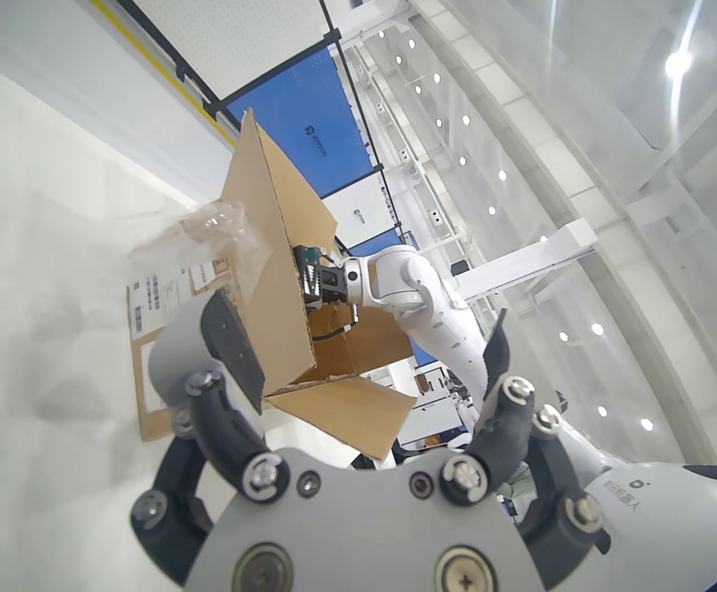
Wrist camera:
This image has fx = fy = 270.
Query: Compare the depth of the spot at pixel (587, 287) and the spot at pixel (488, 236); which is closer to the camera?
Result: spot at pixel (587, 287)
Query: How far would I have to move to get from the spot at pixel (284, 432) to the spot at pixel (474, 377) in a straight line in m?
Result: 0.37
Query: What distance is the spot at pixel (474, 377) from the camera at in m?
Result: 0.45
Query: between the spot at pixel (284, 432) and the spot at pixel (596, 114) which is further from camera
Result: spot at pixel (596, 114)
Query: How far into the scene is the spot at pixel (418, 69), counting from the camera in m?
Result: 9.03
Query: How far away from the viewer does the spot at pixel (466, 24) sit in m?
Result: 7.99
